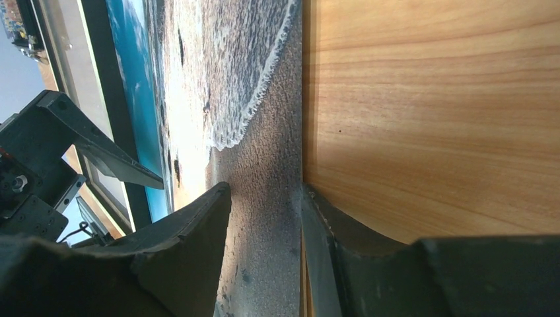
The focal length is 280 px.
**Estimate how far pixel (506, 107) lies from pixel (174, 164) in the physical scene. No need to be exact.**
approx. 23 centimeters

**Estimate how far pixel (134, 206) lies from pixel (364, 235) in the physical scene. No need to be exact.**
approx. 35 centimeters

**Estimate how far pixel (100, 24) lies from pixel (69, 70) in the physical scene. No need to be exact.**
approx. 28 centimeters

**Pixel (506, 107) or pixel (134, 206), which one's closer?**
pixel (506, 107)

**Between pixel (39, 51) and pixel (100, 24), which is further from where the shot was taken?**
pixel (39, 51)

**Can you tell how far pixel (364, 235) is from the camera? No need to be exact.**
approx. 8 centimeters

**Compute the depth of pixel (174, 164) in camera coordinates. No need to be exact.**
approx. 25 centimeters

